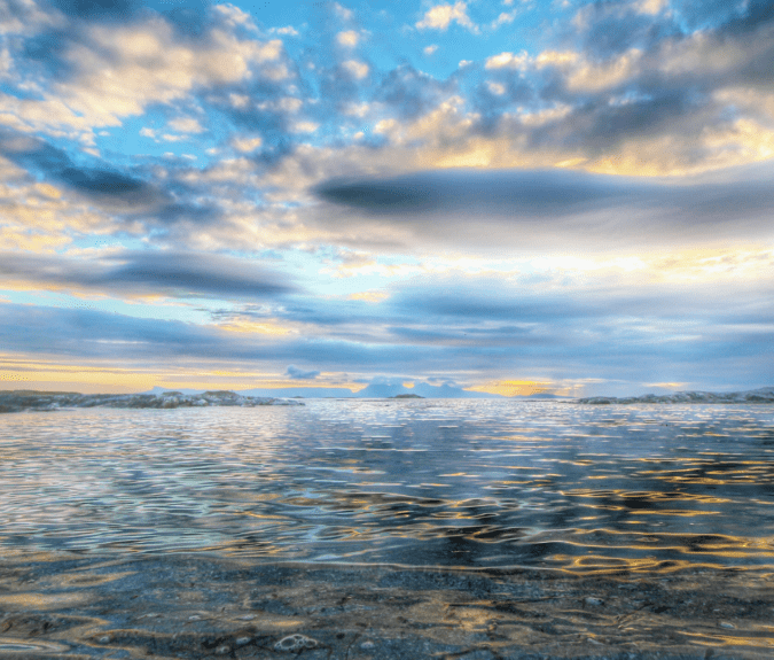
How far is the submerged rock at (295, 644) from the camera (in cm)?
376.0
